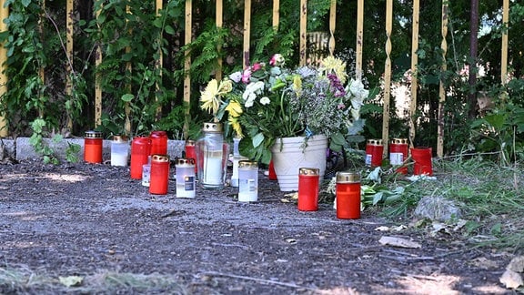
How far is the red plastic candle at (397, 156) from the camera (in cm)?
482.0
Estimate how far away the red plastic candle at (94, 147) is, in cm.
525.8
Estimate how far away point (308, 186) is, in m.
3.812
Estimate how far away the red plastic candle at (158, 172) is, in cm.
423.8
